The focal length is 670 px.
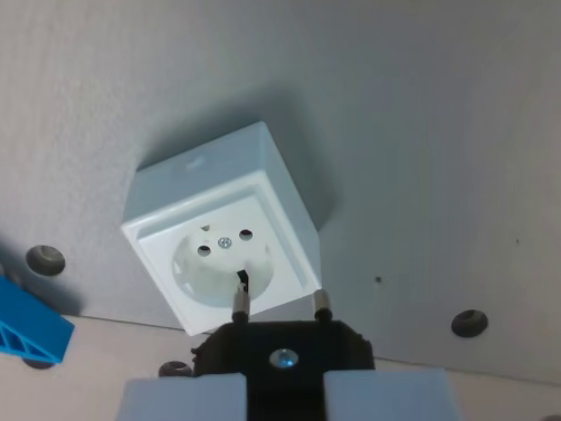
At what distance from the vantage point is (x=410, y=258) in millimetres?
322

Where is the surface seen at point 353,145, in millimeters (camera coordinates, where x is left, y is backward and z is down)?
(-31, -291, -27)

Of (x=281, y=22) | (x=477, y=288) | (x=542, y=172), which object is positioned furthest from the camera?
(x=477, y=288)

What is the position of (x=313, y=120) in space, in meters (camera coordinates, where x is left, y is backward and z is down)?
(-0.014, -0.285, -0.037)

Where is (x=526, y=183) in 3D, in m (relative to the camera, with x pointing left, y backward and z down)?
(-0.106, -0.303, -0.012)

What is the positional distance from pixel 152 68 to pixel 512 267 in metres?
0.185

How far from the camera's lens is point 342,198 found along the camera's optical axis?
30.4 cm

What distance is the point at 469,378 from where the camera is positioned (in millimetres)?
360

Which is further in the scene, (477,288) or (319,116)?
(477,288)

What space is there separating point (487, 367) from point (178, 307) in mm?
172

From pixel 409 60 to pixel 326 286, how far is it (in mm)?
112

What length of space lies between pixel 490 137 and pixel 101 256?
17.8cm

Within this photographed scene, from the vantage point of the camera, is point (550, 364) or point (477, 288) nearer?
point (477, 288)

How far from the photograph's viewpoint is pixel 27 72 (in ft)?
0.898

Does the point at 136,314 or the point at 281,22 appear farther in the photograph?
the point at 136,314

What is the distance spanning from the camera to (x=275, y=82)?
277 millimetres

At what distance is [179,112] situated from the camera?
0.282 m

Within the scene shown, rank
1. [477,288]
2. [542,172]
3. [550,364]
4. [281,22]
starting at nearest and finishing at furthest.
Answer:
[281,22] → [542,172] → [477,288] → [550,364]

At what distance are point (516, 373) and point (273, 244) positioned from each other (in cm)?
17.3

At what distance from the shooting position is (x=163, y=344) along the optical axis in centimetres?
34.5

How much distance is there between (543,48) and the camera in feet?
0.896

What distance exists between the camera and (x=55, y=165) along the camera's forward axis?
11.59 inches

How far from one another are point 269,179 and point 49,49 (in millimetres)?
100
